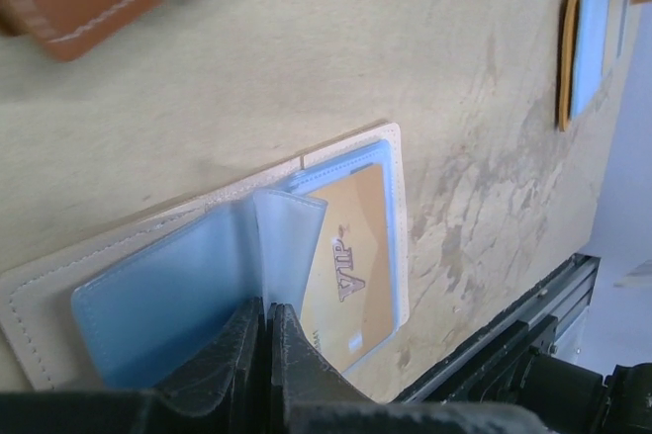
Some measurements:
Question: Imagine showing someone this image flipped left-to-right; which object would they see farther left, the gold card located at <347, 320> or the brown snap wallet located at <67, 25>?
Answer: the gold card

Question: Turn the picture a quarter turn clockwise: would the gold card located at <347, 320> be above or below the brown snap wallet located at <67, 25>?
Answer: below

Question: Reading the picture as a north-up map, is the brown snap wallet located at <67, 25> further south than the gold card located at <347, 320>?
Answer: no

